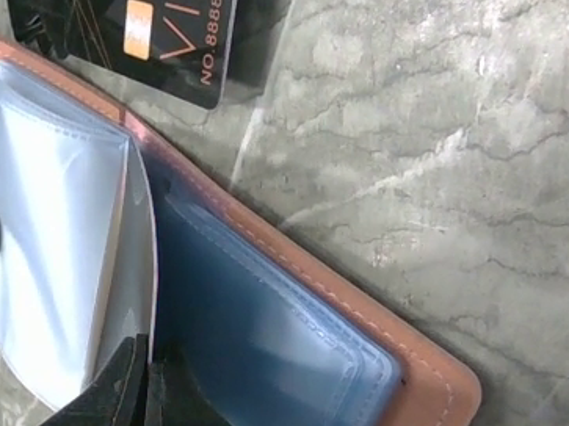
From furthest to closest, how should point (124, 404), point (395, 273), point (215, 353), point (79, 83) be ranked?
point (79, 83), point (215, 353), point (395, 273), point (124, 404)

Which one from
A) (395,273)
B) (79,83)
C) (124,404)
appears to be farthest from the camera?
(79,83)

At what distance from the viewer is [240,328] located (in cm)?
13.9

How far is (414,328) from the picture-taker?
11.9 cm

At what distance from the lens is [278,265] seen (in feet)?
0.438

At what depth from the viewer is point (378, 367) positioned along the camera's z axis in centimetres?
11.7

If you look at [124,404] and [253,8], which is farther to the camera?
[253,8]

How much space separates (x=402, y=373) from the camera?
0.118 meters

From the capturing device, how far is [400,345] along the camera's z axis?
0.118m

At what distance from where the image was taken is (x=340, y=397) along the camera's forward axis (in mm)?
123

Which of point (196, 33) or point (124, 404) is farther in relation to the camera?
point (196, 33)

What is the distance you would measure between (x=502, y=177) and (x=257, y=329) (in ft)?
0.182

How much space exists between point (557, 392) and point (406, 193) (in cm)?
3.7

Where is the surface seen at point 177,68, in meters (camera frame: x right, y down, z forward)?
(-0.021, -0.028, 0.134)

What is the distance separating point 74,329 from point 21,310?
30 millimetres

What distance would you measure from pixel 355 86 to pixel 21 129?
3.95 inches

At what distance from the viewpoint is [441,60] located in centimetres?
10.9

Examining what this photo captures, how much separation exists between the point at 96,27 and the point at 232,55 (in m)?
0.035

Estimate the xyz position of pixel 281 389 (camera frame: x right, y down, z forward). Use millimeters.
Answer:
(-1, 35, 133)

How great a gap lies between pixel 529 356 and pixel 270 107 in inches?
2.47

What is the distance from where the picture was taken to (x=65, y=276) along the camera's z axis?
0.177 metres

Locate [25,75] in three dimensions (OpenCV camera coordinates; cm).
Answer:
(-7.0, -3.7, 17.9)

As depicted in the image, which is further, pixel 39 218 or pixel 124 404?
pixel 39 218
